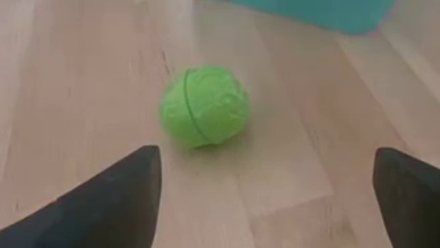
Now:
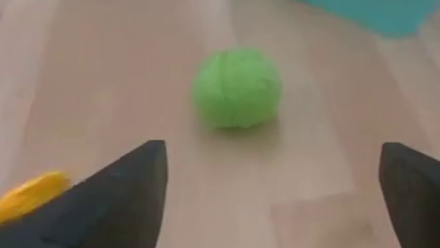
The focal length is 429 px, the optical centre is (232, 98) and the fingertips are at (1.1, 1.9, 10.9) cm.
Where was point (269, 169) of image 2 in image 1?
[245, 182]
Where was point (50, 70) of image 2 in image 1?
[23, 113]
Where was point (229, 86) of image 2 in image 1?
[196, 104]
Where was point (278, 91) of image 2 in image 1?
[245, 103]
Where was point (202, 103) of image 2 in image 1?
[170, 125]
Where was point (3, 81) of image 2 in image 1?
out of view
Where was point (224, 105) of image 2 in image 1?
[192, 124]
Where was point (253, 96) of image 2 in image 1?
[220, 112]
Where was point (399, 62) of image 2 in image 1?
[362, 58]
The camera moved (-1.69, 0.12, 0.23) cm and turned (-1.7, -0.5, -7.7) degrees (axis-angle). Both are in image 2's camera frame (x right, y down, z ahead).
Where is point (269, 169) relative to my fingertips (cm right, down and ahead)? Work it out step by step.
Same point in image 1: (245, 182)
Lens distortion: small
Without the rotation = (245, 182) rotated by (1.7, 0.5, 7.7) degrees = (238, 170)
Disparity in x = 238 - 269 = -31 px
Pixels from centre = 238 - 232 = 6 px
Depth = (focal length * move right - pixels from centre * move ahead) / disparity = (429 * (-1.69) - 6 * 0.23) / (-31) = (-725.01 - 1.38) / (-31) = -726.39 / (-31) = 23.4 cm
Right of the camera = (x - centre x) * depth / focal length = (269 - 232) * 23.4 / 429 = 2.0 cm
Down from the camera = (y - centre y) * depth / focal length = (169 - 98) * 23.4 / 429 = 3.9 cm
Offset = (right, down, depth) - fingertips = (2.0, 3.9, 23.4) - (1.1, 1.9, 10.9) = (0.9, 2.0, 12.5) cm
Between the fingers? no
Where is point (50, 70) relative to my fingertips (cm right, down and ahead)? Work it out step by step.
Same point in image 1: (23, 113)
Lens distortion: small
Without the rotation = (23, 113) rotated by (1.7, 0.5, 7.7) degrees = (28, 72)
Disparity in x = 28 - 50 = -22 px
Pixels from centre = 28 - 232 = -204 px
Depth = (focal length * move right - pixels from centre * move ahead) / disparity = (429 * (-1.69) - (-204) * 0.23) / (-22) = (-725.01 - (-46.92)) / (-22) = -678.09 / (-22) = 30.8 cm
Right of the camera = (x - centre x) * depth / focal length = (50 - 232) * 30.8 / 429 = -13.1 cm
Down from the camera = (y - centre y) * depth / focal length = (70 - 98) * 30.8 / 429 = -2.0 cm
Offset = (right, down, depth) - fingertips = (-13.1, -2.0, 30.8) - (1.1, 1.9, 10.9) = (-14.2, -3.9, 19.9) cm
Between the fingers? no
